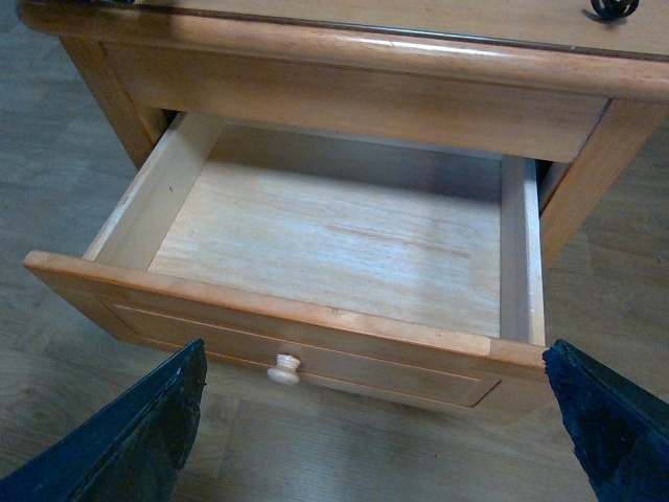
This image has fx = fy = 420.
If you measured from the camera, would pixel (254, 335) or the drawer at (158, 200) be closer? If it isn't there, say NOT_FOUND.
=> pixel (254, 335)
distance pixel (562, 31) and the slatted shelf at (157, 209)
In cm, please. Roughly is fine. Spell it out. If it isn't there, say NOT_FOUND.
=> NOT_FOUND
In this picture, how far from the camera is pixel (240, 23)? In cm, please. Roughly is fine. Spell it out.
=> twenty-seven centimetres
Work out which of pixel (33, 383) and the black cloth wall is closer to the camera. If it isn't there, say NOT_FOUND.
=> NOT_FOUND
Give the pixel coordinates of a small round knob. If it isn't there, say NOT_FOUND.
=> (283, 368)
